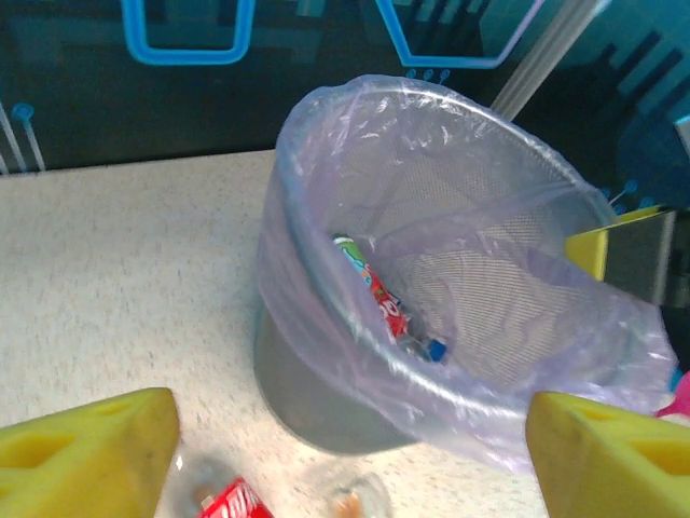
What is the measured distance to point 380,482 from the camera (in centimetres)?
43.3

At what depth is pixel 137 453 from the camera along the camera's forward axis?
78mm

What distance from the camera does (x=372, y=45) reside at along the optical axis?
0.58 metres

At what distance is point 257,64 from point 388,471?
502 millimetres

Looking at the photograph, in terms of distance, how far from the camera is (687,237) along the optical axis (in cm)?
25.8

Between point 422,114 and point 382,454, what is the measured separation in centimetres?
34.5

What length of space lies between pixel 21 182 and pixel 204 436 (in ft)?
1.20

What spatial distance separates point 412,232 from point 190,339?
26.6cm

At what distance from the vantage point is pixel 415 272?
48.7 centimetres

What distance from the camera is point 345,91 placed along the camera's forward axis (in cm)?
30.0

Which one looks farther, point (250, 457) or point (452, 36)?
point (452, 36)

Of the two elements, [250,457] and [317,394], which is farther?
[250,457]

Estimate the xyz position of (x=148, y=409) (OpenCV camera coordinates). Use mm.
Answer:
(-38, 29, 81)

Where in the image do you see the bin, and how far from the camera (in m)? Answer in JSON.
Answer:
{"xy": [323, 410], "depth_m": 0.326}

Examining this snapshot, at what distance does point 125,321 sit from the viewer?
0.44 metres

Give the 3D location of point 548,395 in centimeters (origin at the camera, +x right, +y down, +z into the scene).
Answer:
(4.1, 2.8, 8.5)

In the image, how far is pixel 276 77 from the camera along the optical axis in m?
0.55

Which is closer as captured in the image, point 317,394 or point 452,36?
point 317,394
